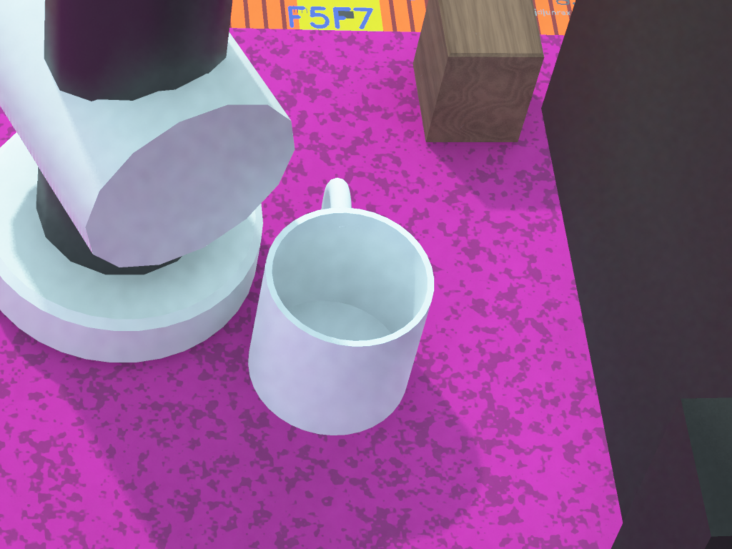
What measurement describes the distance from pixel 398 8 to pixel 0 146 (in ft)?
3.80

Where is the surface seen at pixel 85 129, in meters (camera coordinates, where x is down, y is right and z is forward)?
(-0.063, -0.122, 1.024)

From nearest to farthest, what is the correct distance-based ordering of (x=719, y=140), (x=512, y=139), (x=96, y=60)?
(x=719, y=140) < (x=96, y=60) < (x=512, y=139)

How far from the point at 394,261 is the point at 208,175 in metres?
0.12

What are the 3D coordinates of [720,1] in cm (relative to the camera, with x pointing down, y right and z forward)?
(-10.0, 13.0, 86.4)

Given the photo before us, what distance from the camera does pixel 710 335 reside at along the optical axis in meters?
0.88

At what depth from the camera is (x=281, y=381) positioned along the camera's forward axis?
3.639 ft

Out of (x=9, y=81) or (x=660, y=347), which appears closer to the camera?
(x=660, y=347)

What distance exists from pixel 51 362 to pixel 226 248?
10.0 cm

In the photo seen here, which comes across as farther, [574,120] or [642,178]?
[574,120]

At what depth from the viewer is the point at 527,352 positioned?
1.17 meters

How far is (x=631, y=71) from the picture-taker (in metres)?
0.97

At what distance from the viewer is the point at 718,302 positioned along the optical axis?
86.8cm

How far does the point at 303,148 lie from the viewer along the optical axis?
123.0 cm

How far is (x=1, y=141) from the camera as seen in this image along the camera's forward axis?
1.20 m

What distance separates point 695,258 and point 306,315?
312mm

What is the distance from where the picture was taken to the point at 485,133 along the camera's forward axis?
1.24 m

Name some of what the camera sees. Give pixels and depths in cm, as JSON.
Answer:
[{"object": "mug", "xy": [341, 299], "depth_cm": 116.8}]
